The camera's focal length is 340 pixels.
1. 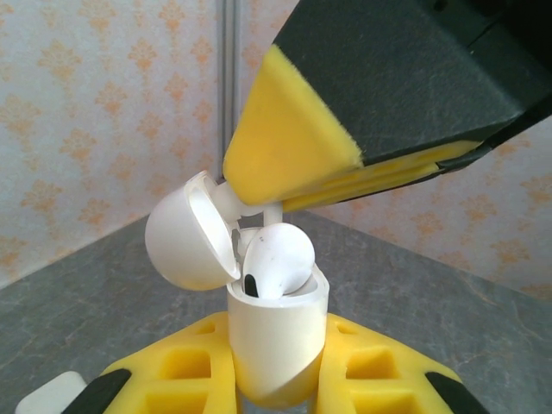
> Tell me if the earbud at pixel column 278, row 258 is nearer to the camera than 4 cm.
No
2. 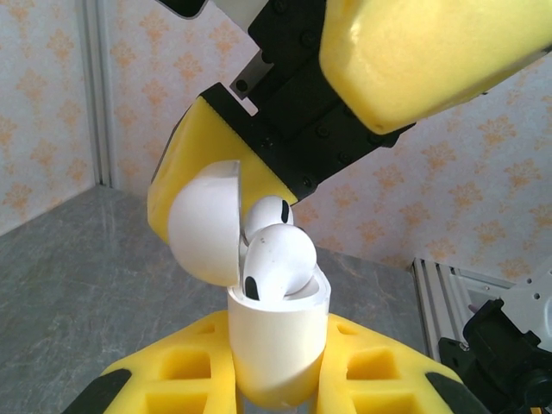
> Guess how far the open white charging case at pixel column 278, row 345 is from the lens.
6.1 cm
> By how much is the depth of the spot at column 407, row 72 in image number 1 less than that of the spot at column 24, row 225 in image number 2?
52.9 cm
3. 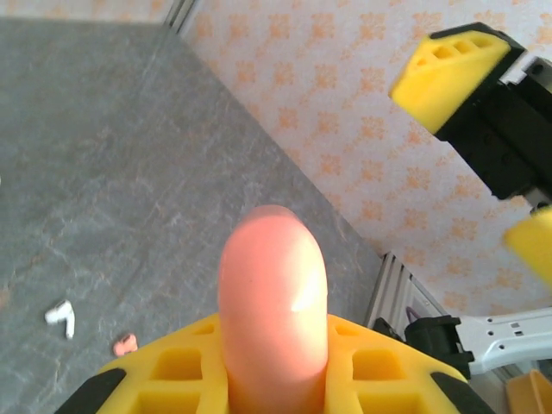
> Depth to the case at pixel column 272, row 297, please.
5.8 cm
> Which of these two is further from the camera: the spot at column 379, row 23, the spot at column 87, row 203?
The spot at column 379, row 23
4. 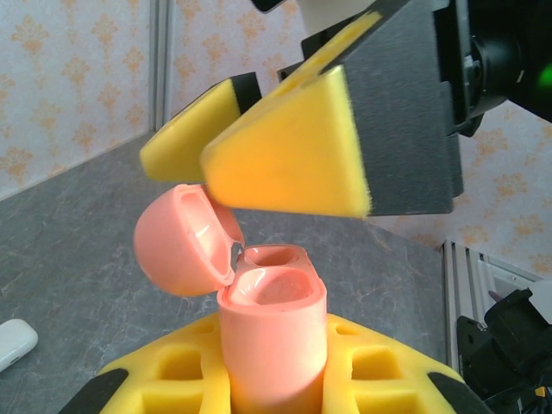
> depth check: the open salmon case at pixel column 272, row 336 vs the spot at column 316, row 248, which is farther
The spot at column 316, row 248
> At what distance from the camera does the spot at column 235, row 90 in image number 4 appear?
17.2 cm
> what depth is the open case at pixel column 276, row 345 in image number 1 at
7.0 cm
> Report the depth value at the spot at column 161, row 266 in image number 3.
40.8 cm
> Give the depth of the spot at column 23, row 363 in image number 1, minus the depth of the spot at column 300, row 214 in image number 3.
-26.4 cm
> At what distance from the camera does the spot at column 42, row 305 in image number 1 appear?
45.7 cm
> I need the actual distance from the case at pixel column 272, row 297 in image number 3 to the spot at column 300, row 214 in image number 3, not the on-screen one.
59.4 cm
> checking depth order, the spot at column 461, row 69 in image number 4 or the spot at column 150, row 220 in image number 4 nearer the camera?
The spot at column 150, row 220 in image number 4
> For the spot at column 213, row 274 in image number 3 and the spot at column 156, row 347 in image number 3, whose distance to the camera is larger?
The spot at column 213, row 274 in image number 3
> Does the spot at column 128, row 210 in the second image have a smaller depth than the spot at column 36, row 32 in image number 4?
No
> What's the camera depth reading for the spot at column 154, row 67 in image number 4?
75.3 cm
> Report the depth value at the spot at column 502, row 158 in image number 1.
53.9 cm
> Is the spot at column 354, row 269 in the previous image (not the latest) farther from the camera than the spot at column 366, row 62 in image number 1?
Yes
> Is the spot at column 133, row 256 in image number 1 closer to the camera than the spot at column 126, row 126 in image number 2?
Yes
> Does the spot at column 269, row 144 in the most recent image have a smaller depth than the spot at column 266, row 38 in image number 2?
Yes
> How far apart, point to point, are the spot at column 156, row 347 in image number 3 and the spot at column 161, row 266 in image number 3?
35.7 cm
